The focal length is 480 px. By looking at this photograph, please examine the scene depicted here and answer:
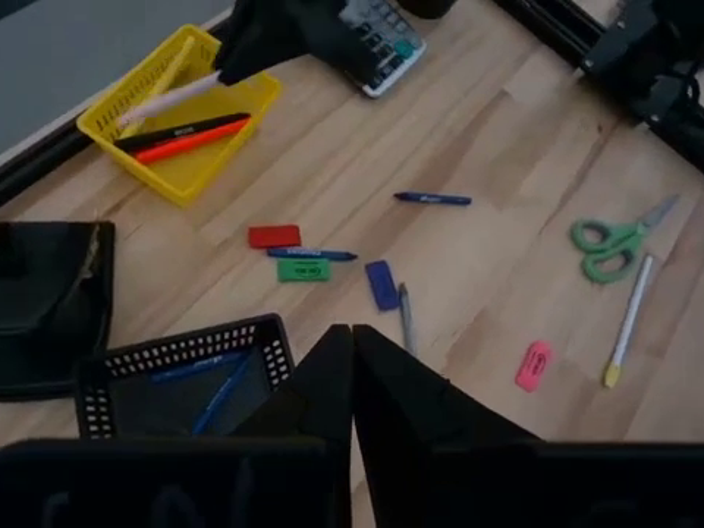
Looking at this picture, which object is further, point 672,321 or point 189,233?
point 672,321

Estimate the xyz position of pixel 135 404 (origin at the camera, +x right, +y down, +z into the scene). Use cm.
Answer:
(-17.1, 11.1, 36.0)

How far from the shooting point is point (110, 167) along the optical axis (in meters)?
0.425

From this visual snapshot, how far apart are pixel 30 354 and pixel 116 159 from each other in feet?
0.576

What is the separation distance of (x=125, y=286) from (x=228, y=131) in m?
0.179

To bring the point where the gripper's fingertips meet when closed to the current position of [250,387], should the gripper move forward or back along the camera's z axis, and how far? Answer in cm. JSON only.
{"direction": "forward", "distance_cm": 28.2}

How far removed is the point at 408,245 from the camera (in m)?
0.491

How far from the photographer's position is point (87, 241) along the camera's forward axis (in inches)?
13.00

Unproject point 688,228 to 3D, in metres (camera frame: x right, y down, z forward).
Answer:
(0.412, -0.044, 0.615)

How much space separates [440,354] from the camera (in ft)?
1.510

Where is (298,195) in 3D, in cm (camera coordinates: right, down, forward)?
(-5.4, -6.8, 47.3)

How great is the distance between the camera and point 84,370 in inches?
12.54

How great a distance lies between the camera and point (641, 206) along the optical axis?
60.5cm

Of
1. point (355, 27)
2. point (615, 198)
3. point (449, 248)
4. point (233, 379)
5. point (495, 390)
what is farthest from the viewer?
point (615, 198)

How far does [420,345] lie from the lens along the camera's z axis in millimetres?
457

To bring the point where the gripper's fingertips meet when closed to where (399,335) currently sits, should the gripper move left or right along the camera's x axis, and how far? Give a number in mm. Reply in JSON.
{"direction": "right", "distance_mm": 43}

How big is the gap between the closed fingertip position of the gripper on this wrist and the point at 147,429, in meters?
0.314

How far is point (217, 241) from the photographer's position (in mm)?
432

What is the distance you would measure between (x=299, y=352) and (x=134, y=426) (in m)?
0.147

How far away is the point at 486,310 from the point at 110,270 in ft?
1.174

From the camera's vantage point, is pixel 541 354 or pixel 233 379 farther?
pixel 541 354

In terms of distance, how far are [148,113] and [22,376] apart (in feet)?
0.724

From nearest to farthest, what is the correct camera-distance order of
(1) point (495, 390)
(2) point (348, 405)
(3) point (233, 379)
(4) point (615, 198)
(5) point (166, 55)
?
(2) point (348, 405) < (3) point (233, 379) < (5) point (166, 55) < (1) point (495, 390) < (4) point (615, 198)

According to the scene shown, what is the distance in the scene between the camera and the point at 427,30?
605 mm

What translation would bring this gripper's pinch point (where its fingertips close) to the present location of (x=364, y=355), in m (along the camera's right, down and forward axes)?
(0.001, -0.003, -0.023)

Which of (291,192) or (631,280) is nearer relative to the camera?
(291,192)

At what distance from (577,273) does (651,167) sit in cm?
21.1
